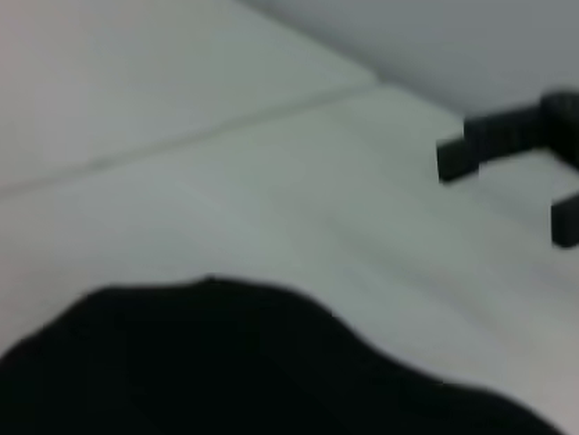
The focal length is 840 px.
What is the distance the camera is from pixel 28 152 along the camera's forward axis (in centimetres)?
50.8

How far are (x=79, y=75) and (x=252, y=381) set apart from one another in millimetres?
341

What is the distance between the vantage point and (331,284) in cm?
49.8

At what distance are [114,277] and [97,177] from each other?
100mm

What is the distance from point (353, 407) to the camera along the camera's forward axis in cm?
38.3

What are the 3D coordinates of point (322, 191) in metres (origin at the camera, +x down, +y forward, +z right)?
(-0.019, 0.602, 0.024)

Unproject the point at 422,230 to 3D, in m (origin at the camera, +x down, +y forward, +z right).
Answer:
(0.009, 0.604, 0.094)

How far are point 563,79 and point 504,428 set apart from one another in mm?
509

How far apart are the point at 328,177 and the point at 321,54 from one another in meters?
0.289

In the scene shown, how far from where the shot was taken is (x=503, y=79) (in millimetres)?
855

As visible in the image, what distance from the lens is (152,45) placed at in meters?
0.737

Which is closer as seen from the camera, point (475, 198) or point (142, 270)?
point (142, 270)

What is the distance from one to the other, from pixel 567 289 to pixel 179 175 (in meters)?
0.280

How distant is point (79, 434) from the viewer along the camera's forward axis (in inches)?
12.39

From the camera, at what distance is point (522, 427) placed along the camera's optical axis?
41.2 centimetres

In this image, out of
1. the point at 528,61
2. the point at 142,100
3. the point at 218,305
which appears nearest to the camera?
the point at 218,305

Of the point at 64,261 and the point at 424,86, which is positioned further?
the point at 424,86

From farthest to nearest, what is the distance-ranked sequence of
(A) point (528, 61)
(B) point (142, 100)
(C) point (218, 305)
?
(A) point (528, 61) > (B) point (142, 100) > (C) point (218, 305)

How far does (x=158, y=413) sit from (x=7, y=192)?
0.615ft

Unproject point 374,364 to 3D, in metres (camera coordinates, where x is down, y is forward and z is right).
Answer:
(0.071, 0.415, 0.041)

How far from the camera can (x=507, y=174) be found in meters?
0.763

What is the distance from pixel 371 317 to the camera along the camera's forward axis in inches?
18.97

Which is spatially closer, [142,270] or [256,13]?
[142,270]
